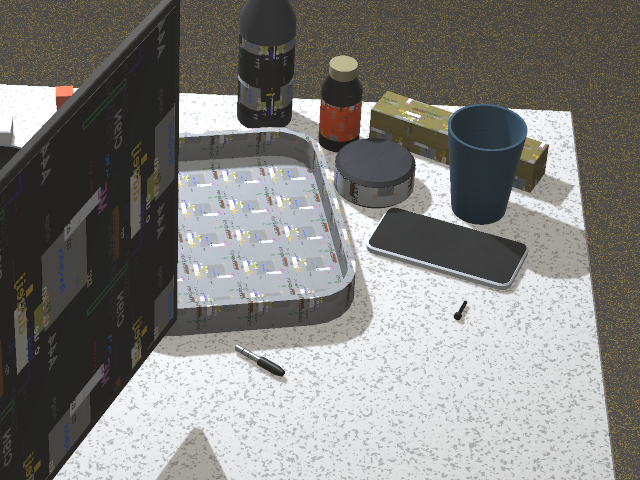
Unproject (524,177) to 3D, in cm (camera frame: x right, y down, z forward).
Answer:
(21.6, -6.6, 239.4)

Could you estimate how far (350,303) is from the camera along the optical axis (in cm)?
224.3

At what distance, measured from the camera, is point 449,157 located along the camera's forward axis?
233.3cm

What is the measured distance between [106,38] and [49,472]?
2.23 meters

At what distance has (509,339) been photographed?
2.22 metres

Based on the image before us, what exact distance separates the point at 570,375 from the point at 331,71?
0.44 m

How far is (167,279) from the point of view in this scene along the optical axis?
2050mm

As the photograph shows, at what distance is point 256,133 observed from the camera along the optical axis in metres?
2.41

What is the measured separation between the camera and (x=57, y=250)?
180.1 cm

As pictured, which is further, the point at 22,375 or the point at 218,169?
the point at 218,169

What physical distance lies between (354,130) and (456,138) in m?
0.17

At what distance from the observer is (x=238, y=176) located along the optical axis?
239.7 centimetres

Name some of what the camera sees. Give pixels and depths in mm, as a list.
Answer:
- can (374, 173): 2359 mm
- plug (261, 361): 2163 mm

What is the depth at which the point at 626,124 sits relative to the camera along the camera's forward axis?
3940 millimetres

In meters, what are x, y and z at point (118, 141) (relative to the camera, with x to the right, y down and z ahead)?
(-0.165, -0.081, 1.851)

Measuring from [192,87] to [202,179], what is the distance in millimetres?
1592

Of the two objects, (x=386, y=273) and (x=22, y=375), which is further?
(x=386, y=273)

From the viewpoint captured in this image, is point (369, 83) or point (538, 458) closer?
point (538, 458)
